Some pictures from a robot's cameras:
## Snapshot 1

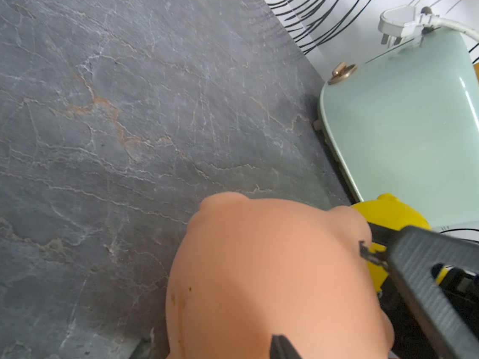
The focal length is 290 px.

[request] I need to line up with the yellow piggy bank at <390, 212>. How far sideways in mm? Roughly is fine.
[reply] About 169 millimeters to the right.
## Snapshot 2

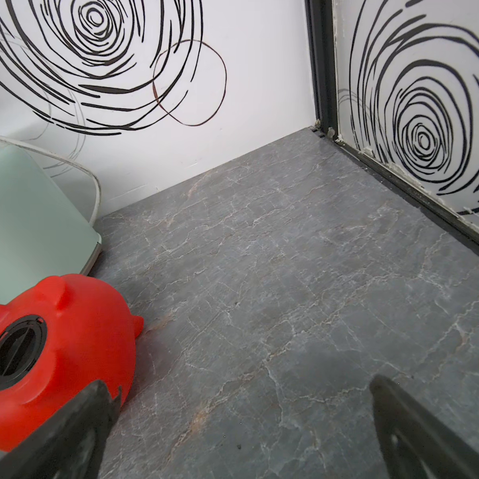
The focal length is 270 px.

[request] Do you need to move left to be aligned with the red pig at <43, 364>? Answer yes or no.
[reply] Yes
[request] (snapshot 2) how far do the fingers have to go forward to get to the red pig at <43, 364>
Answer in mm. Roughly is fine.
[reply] Looks like 48 millimeters.
